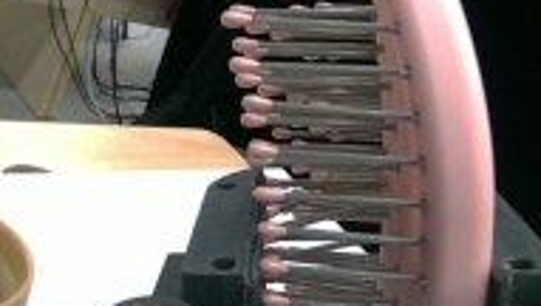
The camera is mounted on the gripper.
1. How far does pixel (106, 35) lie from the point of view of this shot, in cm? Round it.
Close to 193 cm.
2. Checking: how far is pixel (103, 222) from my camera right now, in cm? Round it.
The depth is 42 cm.
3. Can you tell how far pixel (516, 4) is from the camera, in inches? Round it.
46 in from the camera.
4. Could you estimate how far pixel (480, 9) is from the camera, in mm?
The camera is 1226 mm from pixel (480, 9).
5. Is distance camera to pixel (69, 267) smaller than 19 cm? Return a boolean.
false
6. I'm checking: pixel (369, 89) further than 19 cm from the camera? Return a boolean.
false
